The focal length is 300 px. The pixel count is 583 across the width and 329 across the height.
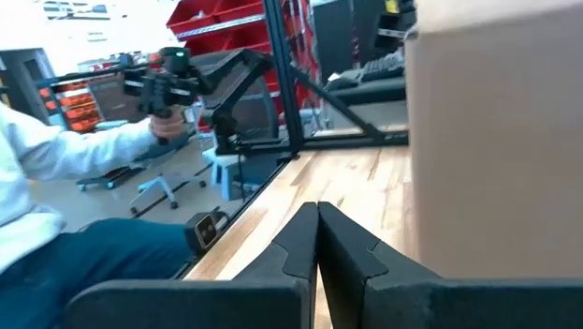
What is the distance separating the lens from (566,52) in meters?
0.13

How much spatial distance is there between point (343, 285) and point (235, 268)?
38.7 cm

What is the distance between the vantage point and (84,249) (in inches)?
26.04

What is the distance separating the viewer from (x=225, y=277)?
41.5cm

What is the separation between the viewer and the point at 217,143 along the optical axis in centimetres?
93.7

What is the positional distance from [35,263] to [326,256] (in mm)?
743

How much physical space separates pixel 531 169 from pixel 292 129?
26.91 inches

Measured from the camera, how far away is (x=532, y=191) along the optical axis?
15.1cm

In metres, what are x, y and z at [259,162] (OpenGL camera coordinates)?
(-0.094, 0.006, -0.901)

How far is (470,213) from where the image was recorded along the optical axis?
16.5cm

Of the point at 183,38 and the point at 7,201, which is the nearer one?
the point at 7,201

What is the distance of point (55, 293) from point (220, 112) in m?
0.56

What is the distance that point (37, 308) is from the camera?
1.871 feet

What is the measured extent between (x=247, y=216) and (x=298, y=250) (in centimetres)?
50.5

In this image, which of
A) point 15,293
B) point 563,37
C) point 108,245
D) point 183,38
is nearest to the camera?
point 563,37

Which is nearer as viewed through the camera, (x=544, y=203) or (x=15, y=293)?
(x=544, y=203)

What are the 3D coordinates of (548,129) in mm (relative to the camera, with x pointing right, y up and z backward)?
(119, 16, -139)

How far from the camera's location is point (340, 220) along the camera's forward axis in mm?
86

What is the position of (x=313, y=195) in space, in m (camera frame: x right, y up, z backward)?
(0.041, -0.059, -0.578)

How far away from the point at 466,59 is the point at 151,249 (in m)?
0.72

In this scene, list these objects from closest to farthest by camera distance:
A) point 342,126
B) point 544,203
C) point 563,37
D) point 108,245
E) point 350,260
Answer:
1. point 350,260
2. point 563,37
3. point 544,203
4. point 108,245
5. point 342,126

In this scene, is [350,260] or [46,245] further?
[46,245]

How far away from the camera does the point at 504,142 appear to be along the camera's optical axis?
0.15m
